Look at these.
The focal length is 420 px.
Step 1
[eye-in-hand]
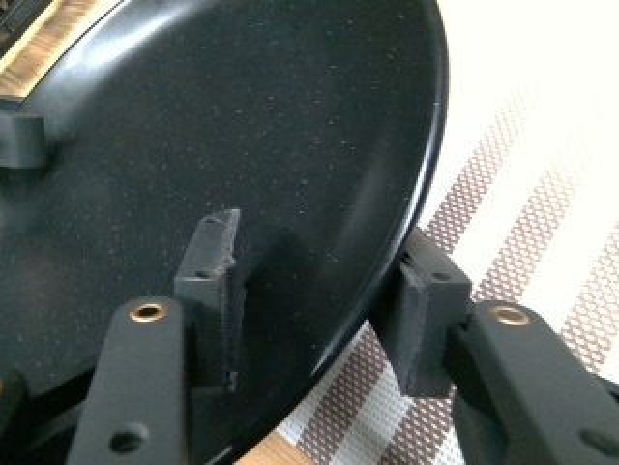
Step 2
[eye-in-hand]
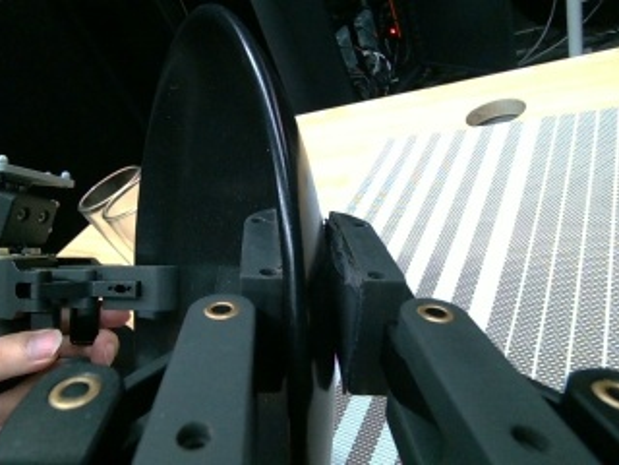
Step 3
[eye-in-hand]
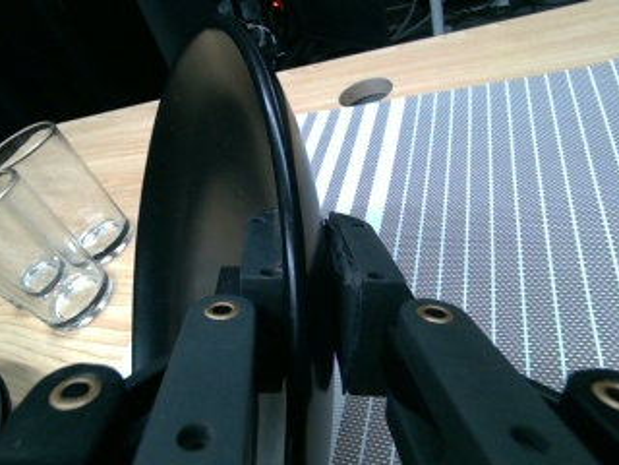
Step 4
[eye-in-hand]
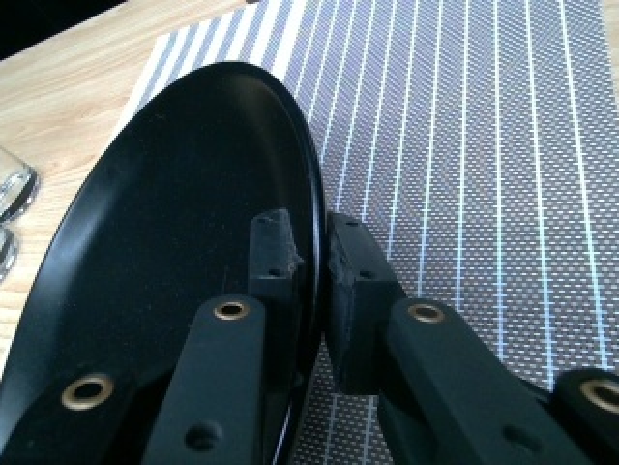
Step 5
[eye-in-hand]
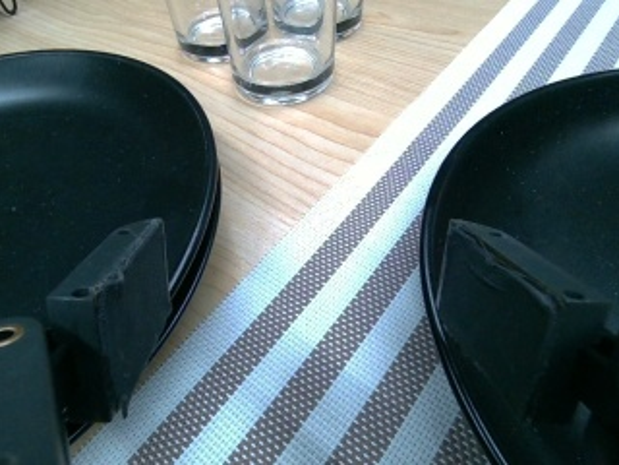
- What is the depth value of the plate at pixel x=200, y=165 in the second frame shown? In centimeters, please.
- 20.2 cm
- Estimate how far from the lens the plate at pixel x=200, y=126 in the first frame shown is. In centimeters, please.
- 16.8 cm
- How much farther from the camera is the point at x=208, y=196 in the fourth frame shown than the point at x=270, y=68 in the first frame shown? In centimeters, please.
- 2.6 cm
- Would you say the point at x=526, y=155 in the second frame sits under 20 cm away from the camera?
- No
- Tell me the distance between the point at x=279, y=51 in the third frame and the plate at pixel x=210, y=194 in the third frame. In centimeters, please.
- 179.6 cm
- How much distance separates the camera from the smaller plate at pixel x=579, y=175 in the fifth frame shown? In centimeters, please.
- 17.1 cm
